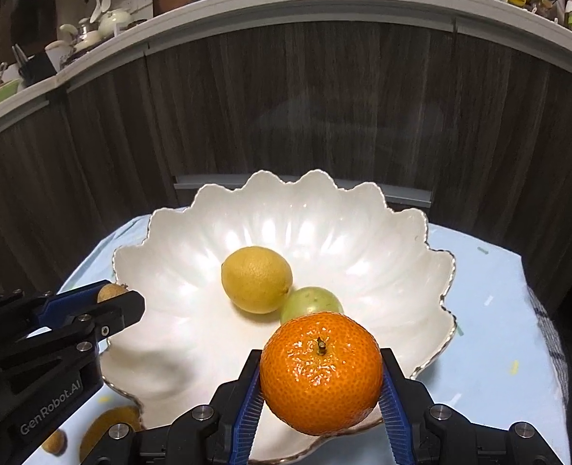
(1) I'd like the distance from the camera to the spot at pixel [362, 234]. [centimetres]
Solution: Somewhere near 28.5 cm.
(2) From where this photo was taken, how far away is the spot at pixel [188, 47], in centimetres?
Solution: Close to 48.2 cm.
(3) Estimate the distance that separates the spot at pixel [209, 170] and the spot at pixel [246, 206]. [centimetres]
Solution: That's roughly 36.3 cm.
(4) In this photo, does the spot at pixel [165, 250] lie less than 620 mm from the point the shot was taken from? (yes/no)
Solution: Yes.
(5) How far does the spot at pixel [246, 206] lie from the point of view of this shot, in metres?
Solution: The depth is 0.328 m.
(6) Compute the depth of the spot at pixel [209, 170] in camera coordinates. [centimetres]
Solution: Roughly 64.7 cm from the viewpoint.
